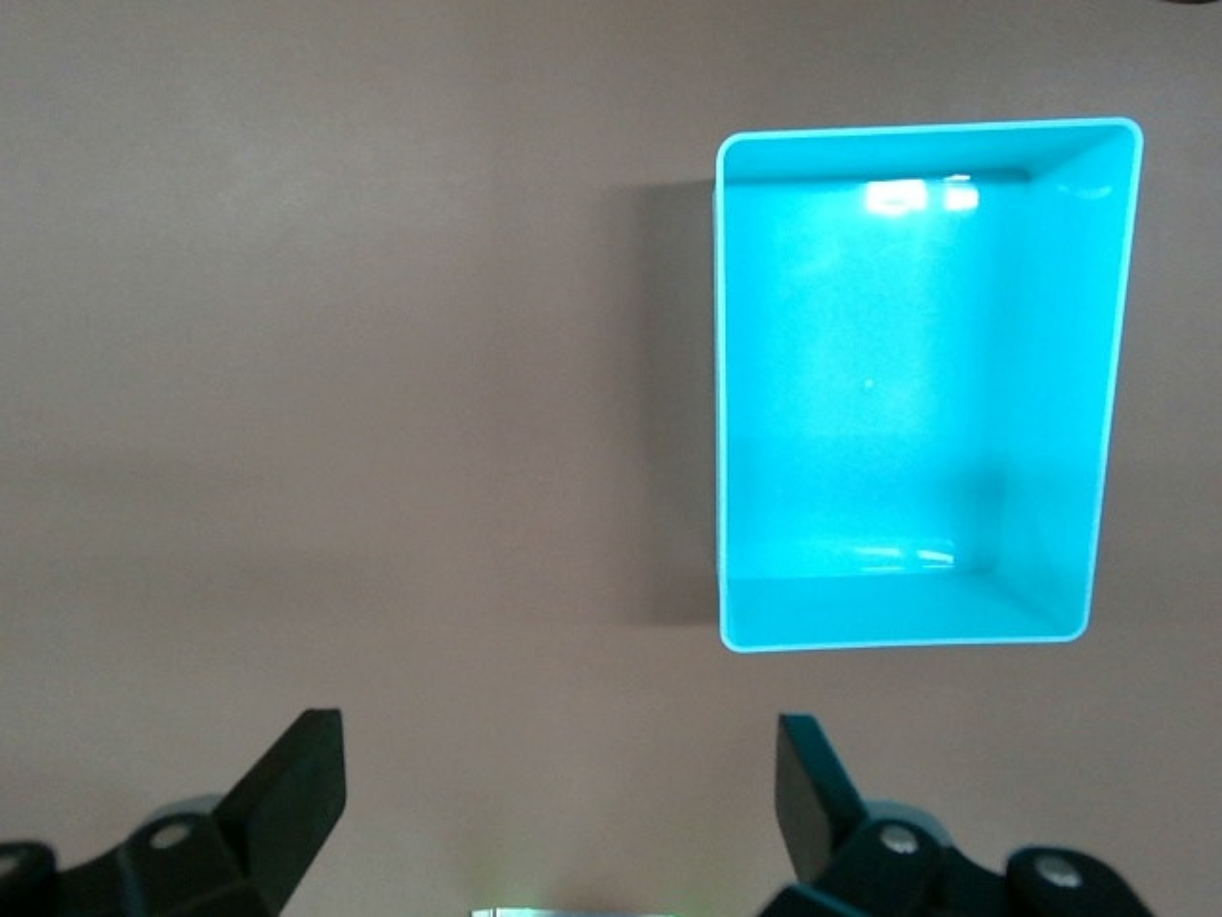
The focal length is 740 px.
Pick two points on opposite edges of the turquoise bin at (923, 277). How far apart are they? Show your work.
Real size ≈ 31.8 cm
Edge pixels: (927, 126), (932, 642)
Apparent size = √((932 − 927)² + (642 − 126)²) = 516 px
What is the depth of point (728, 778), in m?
0.620
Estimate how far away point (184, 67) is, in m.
0.506
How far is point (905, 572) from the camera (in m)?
0.576
